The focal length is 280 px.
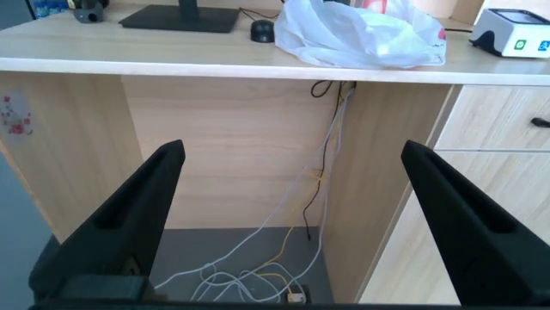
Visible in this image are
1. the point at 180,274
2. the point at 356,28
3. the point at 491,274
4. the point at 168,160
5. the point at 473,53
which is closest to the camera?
the point at 491,274

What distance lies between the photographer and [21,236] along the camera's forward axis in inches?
48.47

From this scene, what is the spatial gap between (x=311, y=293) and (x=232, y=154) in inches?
23.25

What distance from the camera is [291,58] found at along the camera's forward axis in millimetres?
431

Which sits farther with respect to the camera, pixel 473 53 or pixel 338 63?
pixel 473 53

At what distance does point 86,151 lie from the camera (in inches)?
26.14

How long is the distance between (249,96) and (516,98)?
62.5 centimetres

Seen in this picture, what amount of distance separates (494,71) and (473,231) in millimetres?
491

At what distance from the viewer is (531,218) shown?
0.63 metres

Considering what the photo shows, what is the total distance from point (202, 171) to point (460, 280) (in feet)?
3.21

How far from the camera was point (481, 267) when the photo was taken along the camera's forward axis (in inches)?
3.06

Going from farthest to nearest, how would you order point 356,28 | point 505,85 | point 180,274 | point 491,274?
point 180,274 → point 505,85 → point 356,28 → point 491,274

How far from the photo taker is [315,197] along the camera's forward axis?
1.12 meters

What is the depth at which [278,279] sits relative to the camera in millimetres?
1057

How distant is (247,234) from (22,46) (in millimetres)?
931

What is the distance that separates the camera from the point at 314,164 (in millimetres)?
1015

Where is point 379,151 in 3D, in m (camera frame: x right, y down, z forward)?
(0.279, -0.025, 0.683)

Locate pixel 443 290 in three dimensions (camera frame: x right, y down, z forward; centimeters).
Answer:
(53.2, 38.2, 81.6)

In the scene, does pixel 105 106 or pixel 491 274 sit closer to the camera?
pixel 491 274

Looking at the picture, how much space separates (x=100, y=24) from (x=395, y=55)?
1.723 ft

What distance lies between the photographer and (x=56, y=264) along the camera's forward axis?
0.07 m

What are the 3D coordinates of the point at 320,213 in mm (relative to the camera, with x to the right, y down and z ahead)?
(228, 214, 1168)

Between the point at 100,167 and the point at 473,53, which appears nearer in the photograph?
the point at 473,53
